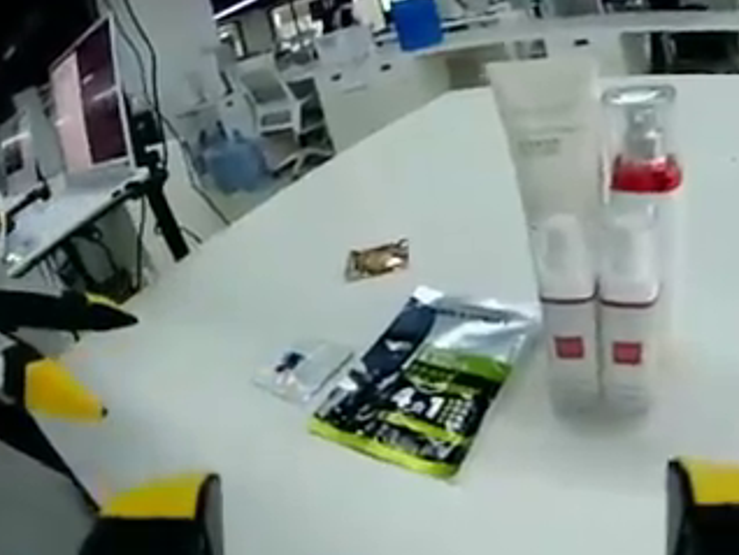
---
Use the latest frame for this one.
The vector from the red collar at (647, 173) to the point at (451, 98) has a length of 99.9 cm.
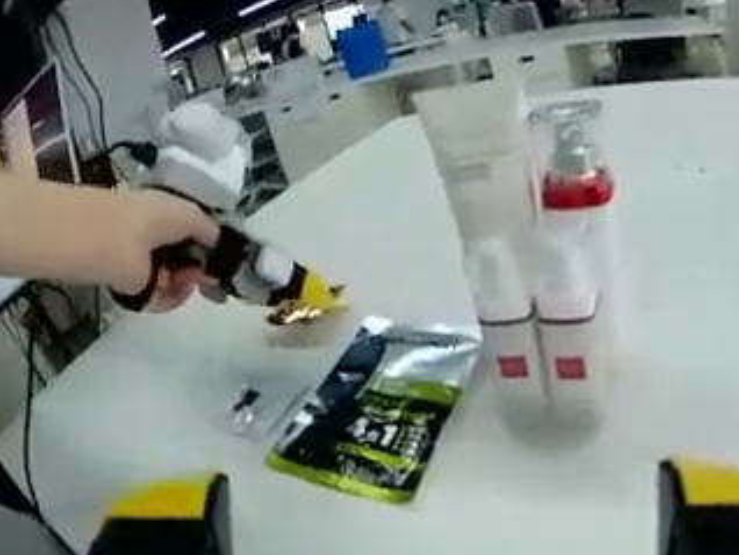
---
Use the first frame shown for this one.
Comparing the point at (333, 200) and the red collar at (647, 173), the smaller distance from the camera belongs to the red collar at (647, 173).
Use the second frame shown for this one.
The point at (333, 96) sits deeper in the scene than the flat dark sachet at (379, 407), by 240.9 cm.
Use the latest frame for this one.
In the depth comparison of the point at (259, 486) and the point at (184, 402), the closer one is the point at (259, 486).
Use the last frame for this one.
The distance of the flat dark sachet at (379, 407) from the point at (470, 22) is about 523.2 cm.
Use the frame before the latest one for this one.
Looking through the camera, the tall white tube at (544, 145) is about 23.3 cm away.
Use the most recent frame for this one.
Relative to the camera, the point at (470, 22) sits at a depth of 461.2 cm.
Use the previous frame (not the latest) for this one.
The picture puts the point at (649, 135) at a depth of 20.4 cm.
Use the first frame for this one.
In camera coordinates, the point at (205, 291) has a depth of 55.8 cm.
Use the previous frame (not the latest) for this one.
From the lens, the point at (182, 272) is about 63.7 cm away.
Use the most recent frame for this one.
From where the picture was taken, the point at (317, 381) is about 37.5 cm away.
